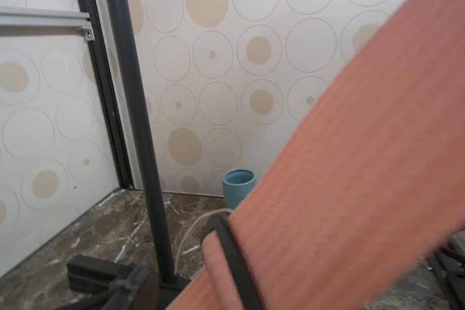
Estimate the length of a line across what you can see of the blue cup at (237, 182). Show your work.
Physical size ~ 8.2 cm
Edge pixels: (224, 198), (249, 170)
Size in the image = sqrt((249 - 224)**2 + (198 - 170)**2) = 38 px
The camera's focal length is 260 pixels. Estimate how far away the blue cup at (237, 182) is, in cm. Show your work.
Distance = focal length * physical size / size in the image = 260 * 8.2 / 38 = 56.1 cm
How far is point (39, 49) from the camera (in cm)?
56.1
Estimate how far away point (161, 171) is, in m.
0.772
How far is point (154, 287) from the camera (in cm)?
8.2
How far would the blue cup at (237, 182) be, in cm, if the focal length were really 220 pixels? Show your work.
Distance = focal length * physical size / size in the image = 220 * 8.2 / 38 = 47.5 cm
